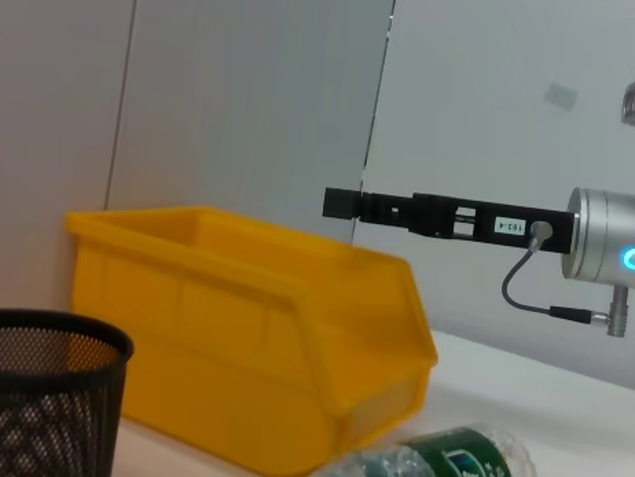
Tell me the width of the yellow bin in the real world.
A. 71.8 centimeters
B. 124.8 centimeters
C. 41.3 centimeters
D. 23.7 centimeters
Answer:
D
